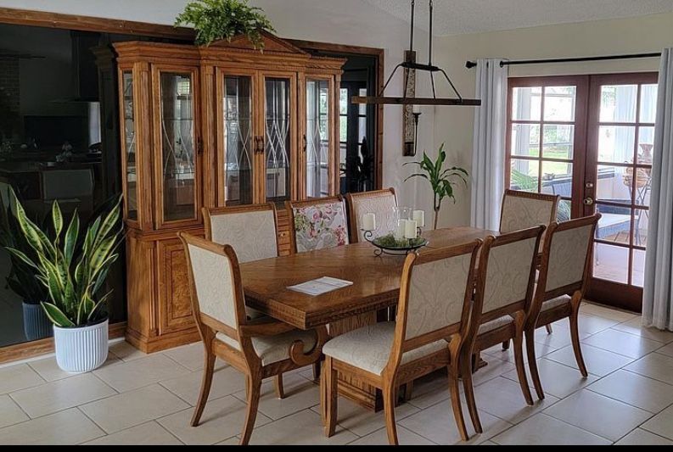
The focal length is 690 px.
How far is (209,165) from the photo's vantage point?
4555 millimetres

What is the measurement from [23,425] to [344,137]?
11.8 feet

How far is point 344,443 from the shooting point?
3.23 meters

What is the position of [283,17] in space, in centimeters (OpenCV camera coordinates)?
(-40, -160, 529)

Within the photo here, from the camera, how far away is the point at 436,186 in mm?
6164

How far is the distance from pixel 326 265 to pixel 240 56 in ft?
5.54

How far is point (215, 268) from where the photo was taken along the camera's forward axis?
3.04m

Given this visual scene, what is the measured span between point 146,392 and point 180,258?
3.20 ft

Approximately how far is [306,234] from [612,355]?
82.4 inches

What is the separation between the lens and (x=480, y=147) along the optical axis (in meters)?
6.02

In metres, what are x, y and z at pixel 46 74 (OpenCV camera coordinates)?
(-1.75, -0.92, 4.17)

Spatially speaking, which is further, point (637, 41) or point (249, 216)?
point (637, 41)

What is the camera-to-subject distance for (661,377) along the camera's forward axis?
13.3 feet

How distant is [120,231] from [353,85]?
8.15 feet

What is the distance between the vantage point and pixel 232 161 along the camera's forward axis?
4711mm

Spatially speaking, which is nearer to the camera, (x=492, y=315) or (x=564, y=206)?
(x=492, y=315)

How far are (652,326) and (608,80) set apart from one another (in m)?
1.85

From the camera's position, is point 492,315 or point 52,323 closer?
point 492,315

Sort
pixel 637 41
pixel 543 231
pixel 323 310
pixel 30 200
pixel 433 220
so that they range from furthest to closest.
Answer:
pixel 433 220 → pixel 637 41 → pixel 30 200 → pixel 543 231 → pixel 323 310

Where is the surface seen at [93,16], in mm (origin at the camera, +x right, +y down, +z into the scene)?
(-1502, -1297, 4277)

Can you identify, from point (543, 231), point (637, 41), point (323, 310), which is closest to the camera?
point (323, 310)

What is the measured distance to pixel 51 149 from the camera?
166 inches

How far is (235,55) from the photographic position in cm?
454
